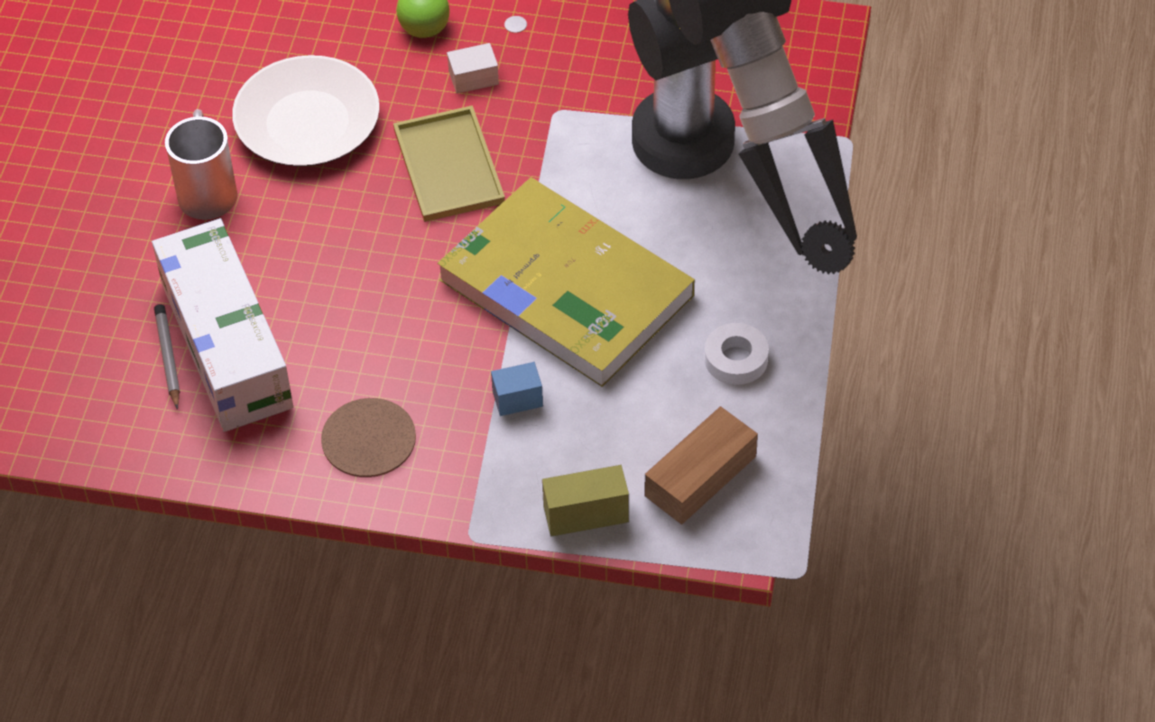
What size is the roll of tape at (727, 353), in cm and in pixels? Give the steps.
Real span ≈ 6.4 cm
Endpoints: (705, 353), (767, 353)
Span in pixels = 767 − 705 = 62 px
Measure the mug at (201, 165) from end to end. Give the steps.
Real span ≈ 11.0 cm
Endpoints: (191, 118), (213, 217)
Span in pixels = √((213 − 191)² + (217 − 118)²) = 101 px
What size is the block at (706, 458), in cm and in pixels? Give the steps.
Real span ≈ 12.0 cm
Endpoints: (656, 505), (744, 424)
Span in pixels = √((744 − 656)² + (505 − 424)²) = 120 px
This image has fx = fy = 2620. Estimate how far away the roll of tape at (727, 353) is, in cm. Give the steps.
Depth = focal length × real span / span in pixels = 2620 × 6.4 / 62 = 270.5 cm
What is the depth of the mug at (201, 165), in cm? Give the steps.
Depth = focal length × real span / span in pixels = 2620 × 11.0 / 101 = 285.3 cm
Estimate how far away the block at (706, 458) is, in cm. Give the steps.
Depth = focal length × real span / span in pixels = 2620 × 12.0 / 120 = 262.0 cm
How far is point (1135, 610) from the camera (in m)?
3.399
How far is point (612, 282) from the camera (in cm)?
274.5
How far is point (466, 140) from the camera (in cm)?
290.2
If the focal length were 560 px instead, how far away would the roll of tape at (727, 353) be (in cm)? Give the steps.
Depth = focal length × real span / span in pixels = 560 × 6.4 / 62 = 57.8 cm
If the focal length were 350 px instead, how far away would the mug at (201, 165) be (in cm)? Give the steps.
Depth = focal length × real span / span in pixels = 350 × 11.0 / 101 = 38.1 cm
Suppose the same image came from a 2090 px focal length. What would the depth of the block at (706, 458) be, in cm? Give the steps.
Depth = focal length × real span / span in pixels = 2090 × 12.0 / 120 = 209.0 cm
